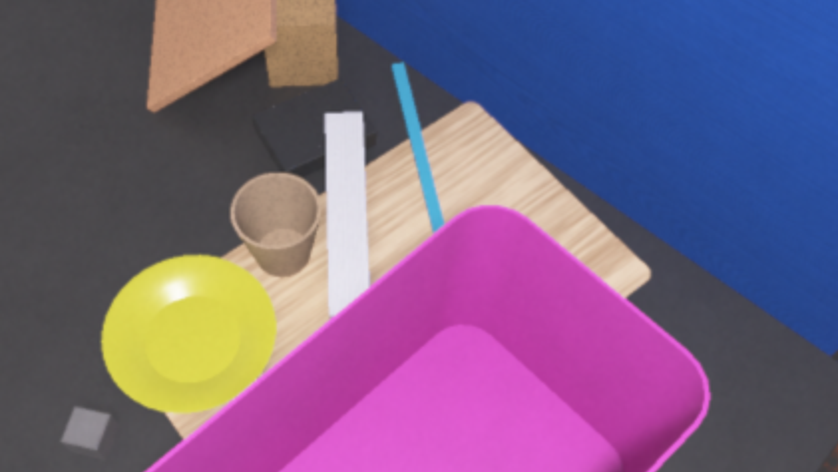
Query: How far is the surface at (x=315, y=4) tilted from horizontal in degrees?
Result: around 0 deg
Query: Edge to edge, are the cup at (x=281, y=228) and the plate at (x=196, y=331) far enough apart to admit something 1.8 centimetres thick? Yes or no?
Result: no
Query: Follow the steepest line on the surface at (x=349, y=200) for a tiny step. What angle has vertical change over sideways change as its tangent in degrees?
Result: around 0 deg
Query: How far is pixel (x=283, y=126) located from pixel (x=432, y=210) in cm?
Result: around 16.2 centimetres
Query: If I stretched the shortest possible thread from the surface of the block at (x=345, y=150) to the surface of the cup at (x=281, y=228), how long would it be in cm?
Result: around 0.7 centimetres
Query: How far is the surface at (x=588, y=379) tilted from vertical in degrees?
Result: around 0 deg
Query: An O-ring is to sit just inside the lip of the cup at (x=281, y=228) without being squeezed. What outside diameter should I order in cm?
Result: around 6.9 centimetres
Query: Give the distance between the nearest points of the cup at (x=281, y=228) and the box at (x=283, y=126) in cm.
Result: around 4.5 centimetres
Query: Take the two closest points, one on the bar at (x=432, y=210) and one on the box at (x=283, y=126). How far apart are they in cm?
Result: around 3.2 centimetres
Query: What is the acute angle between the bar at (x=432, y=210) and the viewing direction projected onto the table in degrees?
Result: around 17 deg
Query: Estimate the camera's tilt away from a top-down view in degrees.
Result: around 32 deg
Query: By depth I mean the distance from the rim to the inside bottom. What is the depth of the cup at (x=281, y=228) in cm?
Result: around 6.6 centimetres
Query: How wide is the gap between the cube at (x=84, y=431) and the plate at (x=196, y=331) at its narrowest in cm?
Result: around 2.1 centimetres
